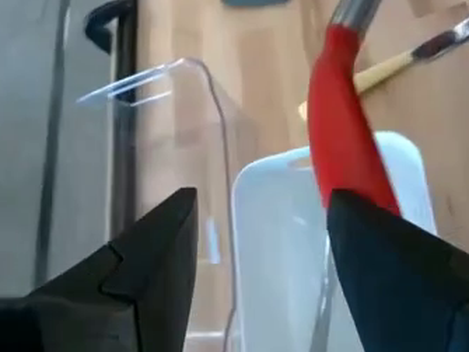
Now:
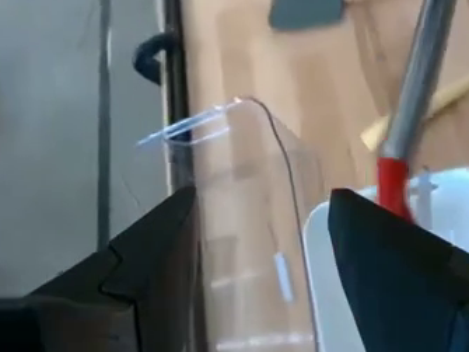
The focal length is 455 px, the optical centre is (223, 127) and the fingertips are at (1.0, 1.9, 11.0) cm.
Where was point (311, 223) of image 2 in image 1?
[238, 186]
